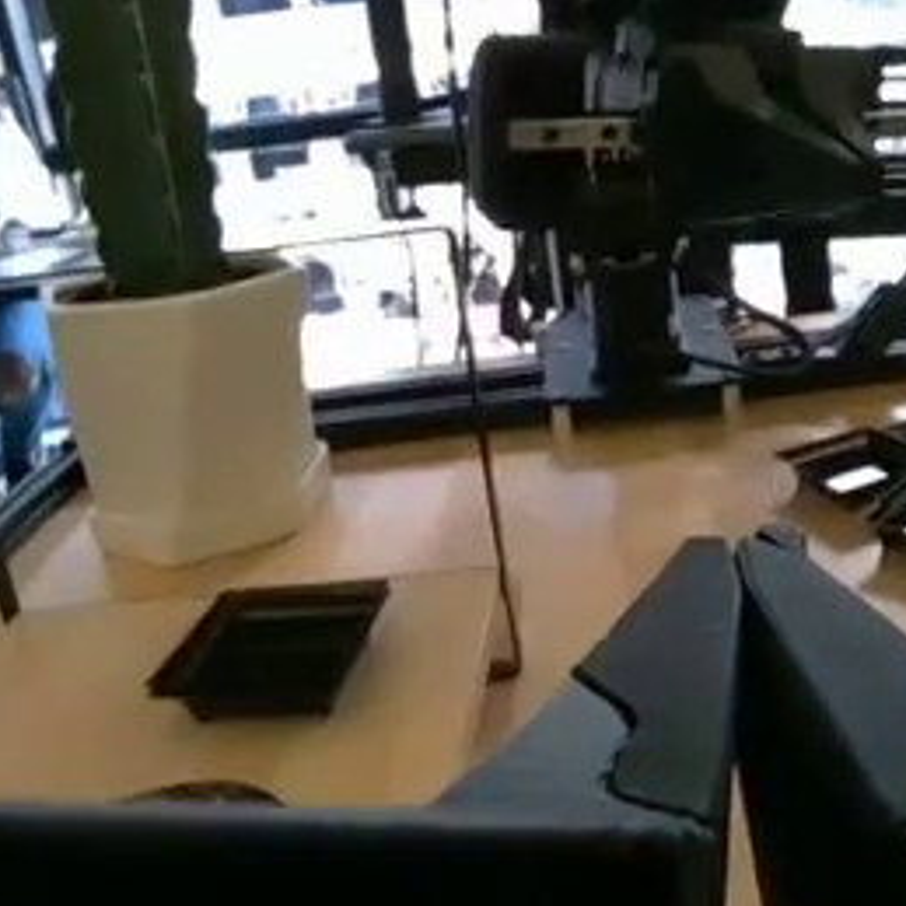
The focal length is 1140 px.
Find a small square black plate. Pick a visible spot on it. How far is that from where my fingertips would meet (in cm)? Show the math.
Where the fingertips would meet: pixel (724, 583), depth ≈ 11.0 cm
Small square black plate: pixel (264, 659), depth ≈ 40.0 cm
Ahead = object depth - fingertip depth = 40.0 - 11.0 = 29.0 cm
Right of the fingertips ≈ -13.6 cm
Down from the fingertips ≈ 7.8 cm
Straight-line distance = √(ahead² + right² + down²) = √(29.0² + (-13.6)² + 7.8²) = 33.0 cm
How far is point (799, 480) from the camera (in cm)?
59.4
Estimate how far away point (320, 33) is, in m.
3.065
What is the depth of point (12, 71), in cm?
297.6
